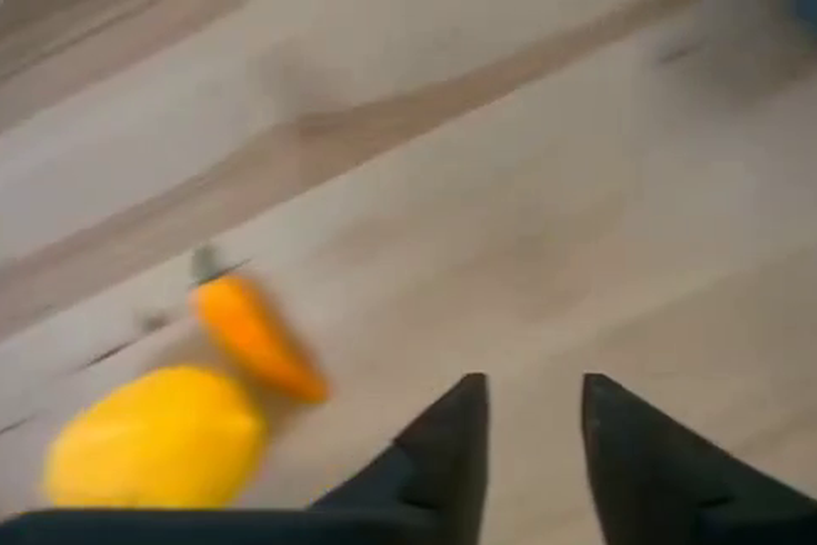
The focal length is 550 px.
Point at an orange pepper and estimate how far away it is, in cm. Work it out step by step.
Position in the image: (239, 320)
Edge pixels: (193, 257), (298, 397)
Span in pixels = sqrt((298 - 193)^2 + (397 - 257)^2) = 175 px
Actual span ≈ 6.1 cm
Depth = focal length * actual span / span in pixels = 550 * 6.1 / 175 = 19.2 cm
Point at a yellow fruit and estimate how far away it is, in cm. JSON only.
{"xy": [160, 451], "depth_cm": 16.3}
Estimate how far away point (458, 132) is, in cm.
17.9
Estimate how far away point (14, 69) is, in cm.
17.0
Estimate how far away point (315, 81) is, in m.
0.174
